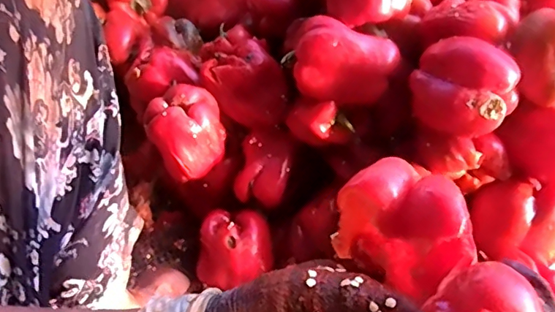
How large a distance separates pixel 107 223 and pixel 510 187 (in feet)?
1.300

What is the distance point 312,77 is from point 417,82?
0.111 metres

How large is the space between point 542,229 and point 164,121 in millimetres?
419

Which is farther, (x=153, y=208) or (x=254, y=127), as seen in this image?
(x=153, y=208)

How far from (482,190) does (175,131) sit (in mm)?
347

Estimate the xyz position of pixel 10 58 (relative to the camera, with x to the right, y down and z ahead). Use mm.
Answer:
(-162, -60, 310)

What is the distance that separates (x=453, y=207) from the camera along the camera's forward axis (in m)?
0.226

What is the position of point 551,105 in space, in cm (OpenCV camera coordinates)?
(26.4, -4.9, 48.7)

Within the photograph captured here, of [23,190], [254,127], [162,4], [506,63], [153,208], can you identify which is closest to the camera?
[23,190]

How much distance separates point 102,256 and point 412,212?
317 millimetres

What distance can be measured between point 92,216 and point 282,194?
25.6cm

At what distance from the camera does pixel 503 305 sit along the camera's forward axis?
0.191 m

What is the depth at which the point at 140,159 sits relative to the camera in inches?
29.36

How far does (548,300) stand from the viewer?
0.705ft

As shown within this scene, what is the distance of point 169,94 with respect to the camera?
24.60 inches

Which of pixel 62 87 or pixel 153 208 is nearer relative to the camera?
pixel 62 87

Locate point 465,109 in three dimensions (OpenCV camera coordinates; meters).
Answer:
(0.178, -0.044, 0.480)

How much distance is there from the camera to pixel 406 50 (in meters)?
0.572

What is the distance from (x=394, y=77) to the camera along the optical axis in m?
0.580

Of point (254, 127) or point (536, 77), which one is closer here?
point (536, 77)

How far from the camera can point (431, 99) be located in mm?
499

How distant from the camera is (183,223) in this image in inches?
26.88

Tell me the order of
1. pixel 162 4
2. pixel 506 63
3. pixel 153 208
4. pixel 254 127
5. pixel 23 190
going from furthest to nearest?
1. pixel 162 4
2. pixel 153 208
3. pixel 254 127
4. pixel 506 63
5. pixel 23 190
